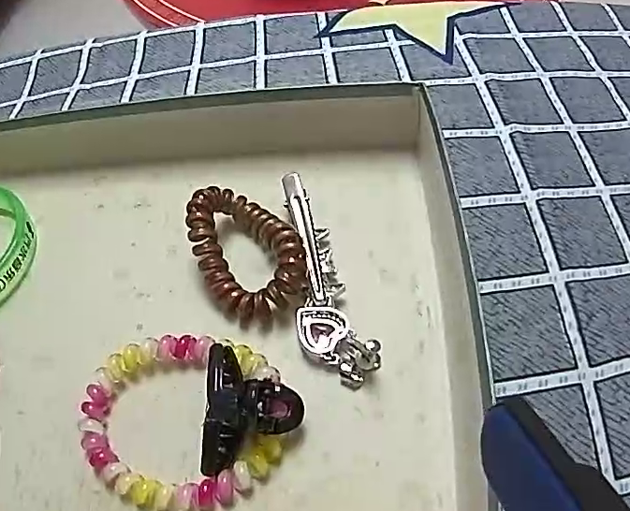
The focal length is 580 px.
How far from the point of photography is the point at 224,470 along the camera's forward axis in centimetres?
17.1

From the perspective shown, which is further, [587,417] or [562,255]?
[562,255]

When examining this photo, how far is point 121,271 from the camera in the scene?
0.751 feet

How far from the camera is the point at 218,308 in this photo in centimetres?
21.6

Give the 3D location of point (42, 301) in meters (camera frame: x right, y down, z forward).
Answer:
(-0.113, 0.020, 0.222)

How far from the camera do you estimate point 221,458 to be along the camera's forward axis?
0.172 m

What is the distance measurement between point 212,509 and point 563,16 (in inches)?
13.63

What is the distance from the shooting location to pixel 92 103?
1.022 feet

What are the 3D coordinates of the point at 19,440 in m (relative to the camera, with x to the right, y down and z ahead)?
(-0.107, 0.069, 0.184)

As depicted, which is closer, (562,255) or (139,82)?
(562,255)

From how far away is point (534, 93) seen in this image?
0.286m

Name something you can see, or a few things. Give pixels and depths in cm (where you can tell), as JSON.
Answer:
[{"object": "silver clip", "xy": [316, 277], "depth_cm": 21.5}, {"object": "pink-and-yellow spiral bracelet", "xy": [183, 427]}, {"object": "brown spiral tie", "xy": [246, 263]}]

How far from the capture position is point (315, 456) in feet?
0.590

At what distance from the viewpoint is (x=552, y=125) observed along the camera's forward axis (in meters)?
0.270

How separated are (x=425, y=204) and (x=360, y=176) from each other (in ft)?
0.106

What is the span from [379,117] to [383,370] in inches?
4.45

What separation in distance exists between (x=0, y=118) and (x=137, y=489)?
0.874 feet

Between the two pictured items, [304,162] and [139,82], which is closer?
[304,162]
